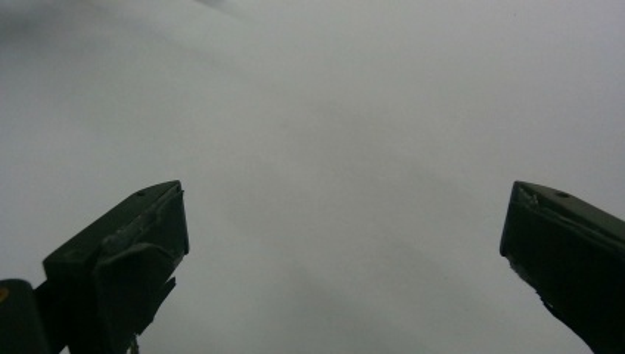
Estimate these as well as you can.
(1) So is point column 186, row 167 further from the camera than 37 centimetres, would you say? Return a boolean.
Solution: False
(2) Depth reading at point column 108, row 16 (centimetres)?
Solution: It's 31.8 centimetres away.
(3) Which lies at a shorter distance from the camera: point column 507, row 328 or point column 375, row 133?
Solution: Point column 507, row 328 is in front.
(4) Range to point column 199, row 332 (centimetres)?
Solution: The camera is 17.4 centimetres from point column 199, row 332.
